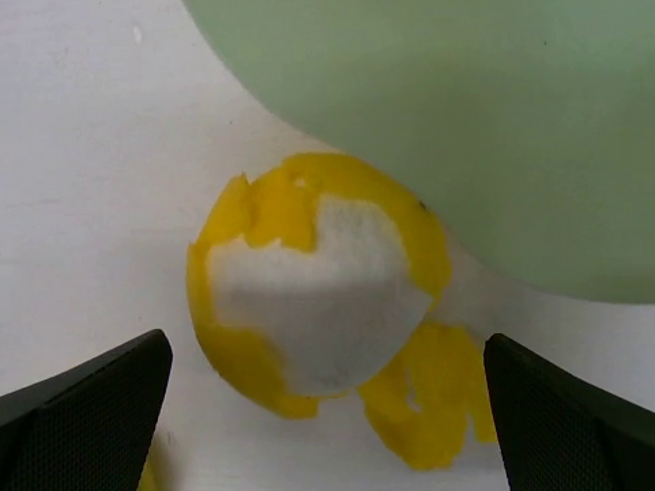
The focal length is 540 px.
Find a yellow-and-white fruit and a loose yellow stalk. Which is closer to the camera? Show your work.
Yellow-and-white fruit: pixel (315, 286), depth ≈ 11.7 cm
Loose yellow stalk: pixel (428, 414), depth ≈ 17.6 cm
Comparison: 11.7 < 17.6
Closer: yellow-and-white fruit
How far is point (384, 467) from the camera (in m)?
0.204
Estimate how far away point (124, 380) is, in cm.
12.1
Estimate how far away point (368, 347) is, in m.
0.127
